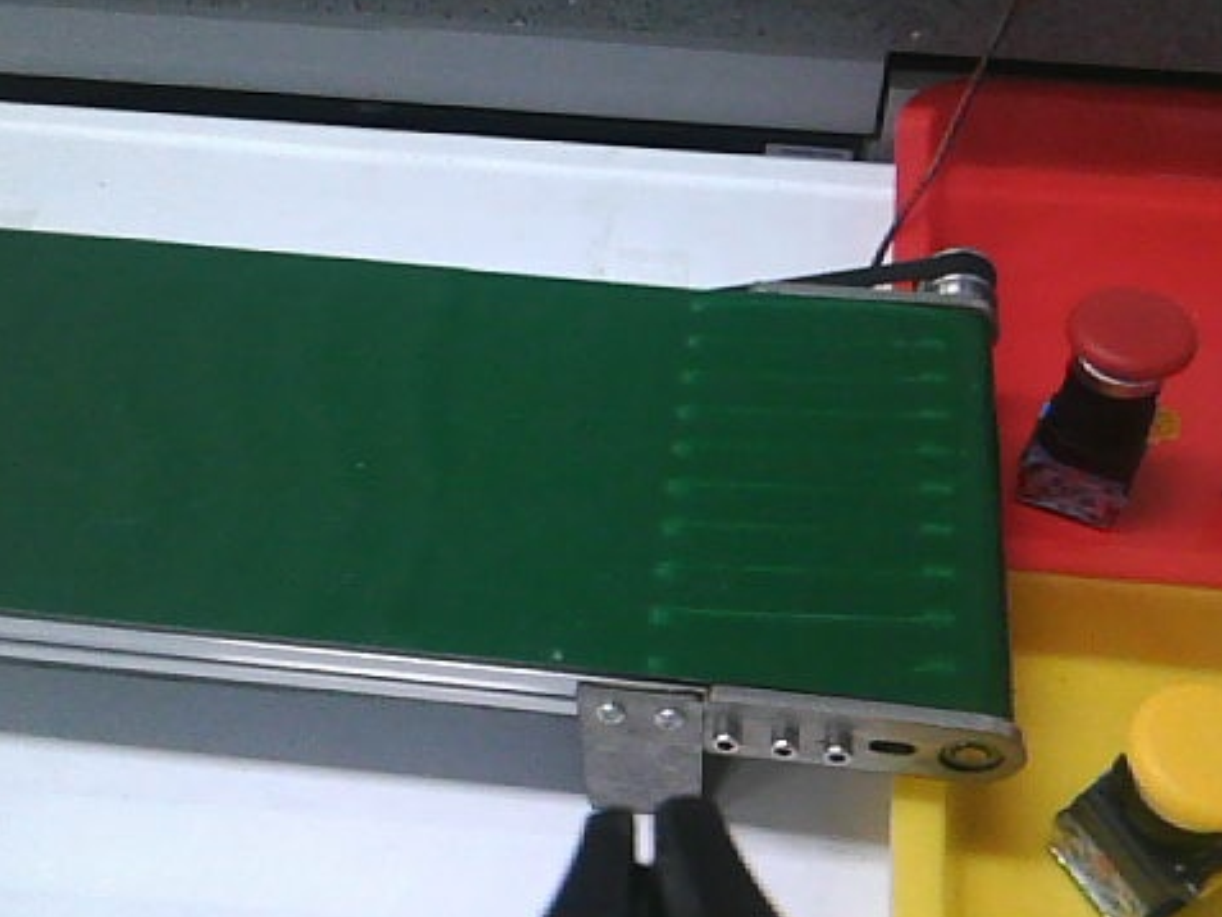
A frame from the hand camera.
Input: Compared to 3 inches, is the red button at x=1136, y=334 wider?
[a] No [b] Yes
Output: a
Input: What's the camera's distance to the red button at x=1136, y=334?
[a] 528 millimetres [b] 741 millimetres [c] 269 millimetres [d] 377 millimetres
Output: d
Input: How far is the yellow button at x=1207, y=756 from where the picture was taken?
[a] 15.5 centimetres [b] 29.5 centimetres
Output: b
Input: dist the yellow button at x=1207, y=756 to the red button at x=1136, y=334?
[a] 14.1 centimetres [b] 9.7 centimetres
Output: a
